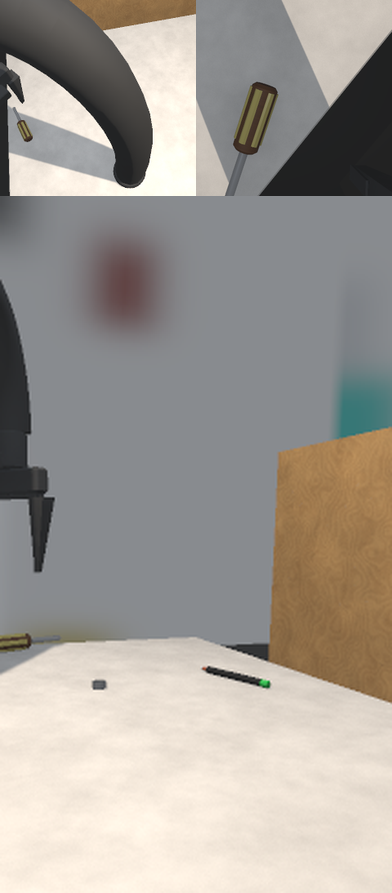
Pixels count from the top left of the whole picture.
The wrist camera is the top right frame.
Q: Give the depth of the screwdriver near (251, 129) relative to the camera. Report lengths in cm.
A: roughly 25.9 cm
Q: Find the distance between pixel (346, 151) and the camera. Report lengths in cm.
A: roughly 124.2 cm
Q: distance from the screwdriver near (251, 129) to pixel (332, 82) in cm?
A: roughly 9.6 cm
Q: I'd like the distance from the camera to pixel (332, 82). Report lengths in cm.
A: roughly 28.6 cm
